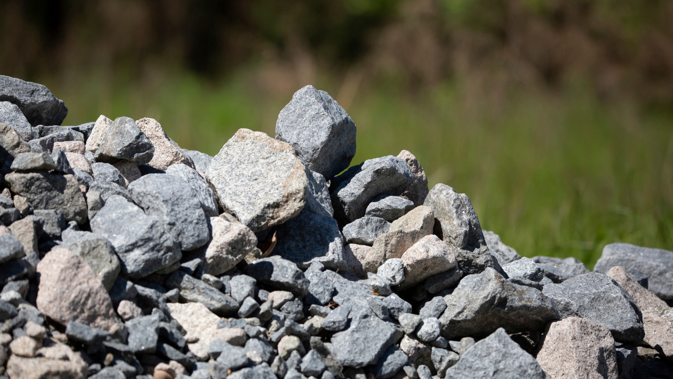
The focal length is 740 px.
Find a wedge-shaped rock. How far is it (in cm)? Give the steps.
Position in the image: (495, 307)
Opposite edges: (446, 308), (552, 305)
Size in pixels = √((552 - 446)² + (308 - 305)²) = 106 px
Physical size ≈ 8.3 cm
Depth = focal length × physical size / size in pixels = 740 × 8.3 / 106 = 57.9 cm
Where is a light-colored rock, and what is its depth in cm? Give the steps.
Position in the image: (257, 180)
Opposite edges: (223, 146), (295, 215)
Size in pixels = √((295 - 223)² + (215 - 146)²) = 100 px
Physical size ≈ 8.0 cm
Depth = focal length × physical size / size in pixels = 740 × 8.0 / 100 = 59.2 cm
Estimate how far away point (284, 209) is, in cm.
57.7
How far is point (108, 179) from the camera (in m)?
0.590
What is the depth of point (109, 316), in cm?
48.6
